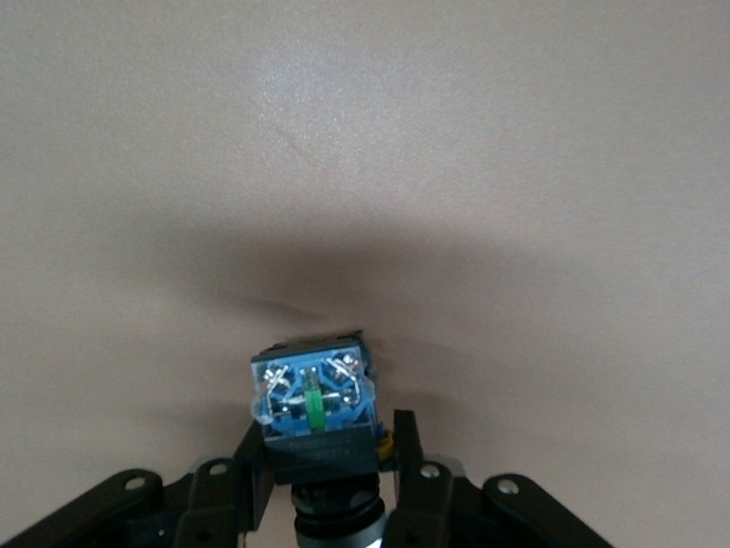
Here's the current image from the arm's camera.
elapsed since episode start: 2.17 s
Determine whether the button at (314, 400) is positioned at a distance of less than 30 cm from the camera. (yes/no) Yes.
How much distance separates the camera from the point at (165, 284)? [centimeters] 16.4 cm from the camera.
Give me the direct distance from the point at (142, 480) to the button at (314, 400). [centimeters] The distance is about 4.8 cm.
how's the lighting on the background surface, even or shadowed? It's uneven, with a soft dark shadow across the middle and a brighter glare patch near the top.
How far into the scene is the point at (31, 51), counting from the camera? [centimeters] Its depth is about 14.8 cm.
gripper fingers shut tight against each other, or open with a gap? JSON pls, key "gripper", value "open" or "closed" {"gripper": "open"}
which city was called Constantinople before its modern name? Istanbul
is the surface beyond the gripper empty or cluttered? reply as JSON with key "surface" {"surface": "empty"}
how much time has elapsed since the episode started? 2.17 s
